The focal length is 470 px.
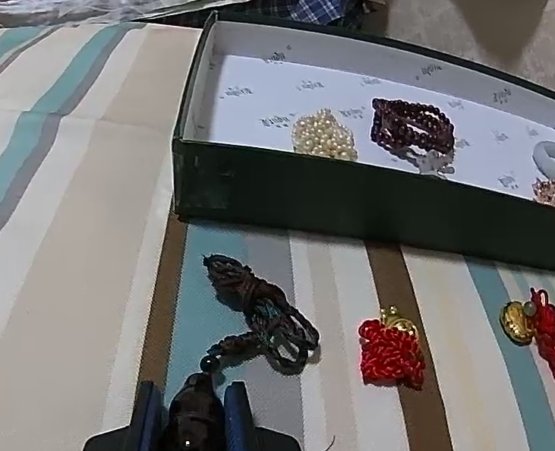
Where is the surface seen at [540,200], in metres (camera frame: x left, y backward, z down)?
(-0.160, -0.250, -0.019)

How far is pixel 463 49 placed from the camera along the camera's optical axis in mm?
910

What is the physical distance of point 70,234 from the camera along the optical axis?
168 millimetres

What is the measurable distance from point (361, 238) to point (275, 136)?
0.084m

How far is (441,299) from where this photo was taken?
0.178 meters

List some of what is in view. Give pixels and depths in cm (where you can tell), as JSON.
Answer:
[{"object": "dark red bead bracelet", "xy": [409, 121]}, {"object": "brown cord necklace", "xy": [260, 311]}, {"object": "green tray", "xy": [345, 193], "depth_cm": 18.0}]

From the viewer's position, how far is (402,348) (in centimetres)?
14.1

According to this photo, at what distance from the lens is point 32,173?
19.4 centimetres

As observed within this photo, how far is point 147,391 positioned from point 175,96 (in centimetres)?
20.8

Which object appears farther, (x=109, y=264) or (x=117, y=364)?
(x=109, y=264)

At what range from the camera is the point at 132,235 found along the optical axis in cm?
17.3

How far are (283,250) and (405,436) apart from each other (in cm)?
8.4

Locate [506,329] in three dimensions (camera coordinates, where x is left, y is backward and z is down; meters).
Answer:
(-0.095, -0.171, 0.039)

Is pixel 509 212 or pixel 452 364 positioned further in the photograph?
pixel 509 212

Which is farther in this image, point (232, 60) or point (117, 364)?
point (232, 60)

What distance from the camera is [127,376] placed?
0.126 meters

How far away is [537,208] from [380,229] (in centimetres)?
7.3

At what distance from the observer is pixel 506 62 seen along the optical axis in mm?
858
